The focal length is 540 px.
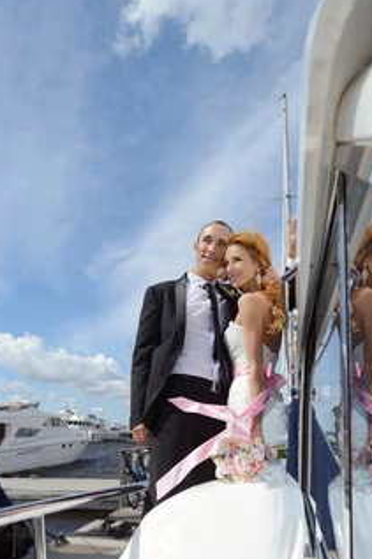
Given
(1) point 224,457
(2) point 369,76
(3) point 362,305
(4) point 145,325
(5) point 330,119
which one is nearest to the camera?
(2) point 369,76

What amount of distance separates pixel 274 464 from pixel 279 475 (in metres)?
0.04

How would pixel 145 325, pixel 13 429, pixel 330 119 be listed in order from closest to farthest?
pixel 330 119 → pixel 145 325 → pixel 13 429

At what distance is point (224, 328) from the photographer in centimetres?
193

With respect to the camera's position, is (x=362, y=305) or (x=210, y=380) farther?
(x=210, y=380)

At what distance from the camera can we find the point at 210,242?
7.11 ft

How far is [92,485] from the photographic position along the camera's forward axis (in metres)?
10.1

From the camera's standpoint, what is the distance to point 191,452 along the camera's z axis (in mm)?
1796

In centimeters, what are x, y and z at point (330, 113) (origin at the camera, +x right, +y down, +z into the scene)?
(17, -19, 68)

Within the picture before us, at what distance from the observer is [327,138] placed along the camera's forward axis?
0.72m

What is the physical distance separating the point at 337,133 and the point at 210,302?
1.32 metres

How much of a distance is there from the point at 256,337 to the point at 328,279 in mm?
445

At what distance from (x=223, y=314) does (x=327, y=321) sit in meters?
0.42

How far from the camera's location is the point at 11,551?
216 inches

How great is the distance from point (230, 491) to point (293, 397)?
2682mm

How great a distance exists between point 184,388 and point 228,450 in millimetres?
307

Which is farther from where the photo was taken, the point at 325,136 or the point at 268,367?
the point at 268,367

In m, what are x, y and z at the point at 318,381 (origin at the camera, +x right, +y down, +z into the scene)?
(0.60, 0.46, 2.36)

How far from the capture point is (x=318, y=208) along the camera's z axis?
0.97 meters

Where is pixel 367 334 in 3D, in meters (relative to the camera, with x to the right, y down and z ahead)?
(0.29, 0.09, 0.85)

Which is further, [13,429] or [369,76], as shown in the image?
[13,429]

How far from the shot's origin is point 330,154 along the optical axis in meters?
0.76

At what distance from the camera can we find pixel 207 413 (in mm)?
1785
